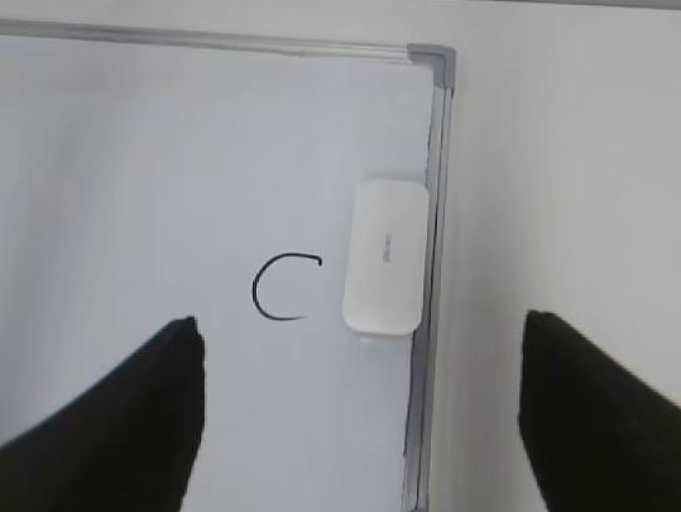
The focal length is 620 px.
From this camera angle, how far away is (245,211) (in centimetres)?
53.6

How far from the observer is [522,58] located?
1.882ft

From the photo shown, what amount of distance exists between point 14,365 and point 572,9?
58.8 centimetres

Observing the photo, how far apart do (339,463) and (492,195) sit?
25.0cm

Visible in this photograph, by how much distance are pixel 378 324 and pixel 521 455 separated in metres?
0.138

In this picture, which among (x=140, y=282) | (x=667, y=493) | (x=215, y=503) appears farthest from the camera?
(x=140, y=282)

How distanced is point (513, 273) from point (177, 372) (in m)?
0.427

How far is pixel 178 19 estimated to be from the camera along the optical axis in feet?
2.056

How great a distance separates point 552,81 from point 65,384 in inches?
19.22

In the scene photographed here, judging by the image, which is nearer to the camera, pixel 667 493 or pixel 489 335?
pixel 667 493

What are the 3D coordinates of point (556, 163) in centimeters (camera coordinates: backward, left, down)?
(-53.0, -18.8, -8.0)

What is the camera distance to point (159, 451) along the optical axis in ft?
0.329

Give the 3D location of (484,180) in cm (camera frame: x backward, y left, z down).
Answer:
(-53.1, -12.5, -6.6)

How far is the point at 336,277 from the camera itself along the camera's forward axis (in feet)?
1.649

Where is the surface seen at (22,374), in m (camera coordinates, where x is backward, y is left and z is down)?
(-0.503, 0.248, 0.092)

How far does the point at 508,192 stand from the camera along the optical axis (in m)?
0.524

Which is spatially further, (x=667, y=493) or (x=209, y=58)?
(x=209, y=58)

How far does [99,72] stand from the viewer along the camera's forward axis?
60.7 centimetres

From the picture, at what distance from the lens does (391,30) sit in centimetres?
59.7

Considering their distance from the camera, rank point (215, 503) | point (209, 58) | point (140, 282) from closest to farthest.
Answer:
point (215, 503)
point (140, 282)
point (209, 58)

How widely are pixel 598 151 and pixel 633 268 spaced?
0.360ft

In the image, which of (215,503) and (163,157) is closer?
(215,503)

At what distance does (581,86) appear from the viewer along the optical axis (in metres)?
0.557
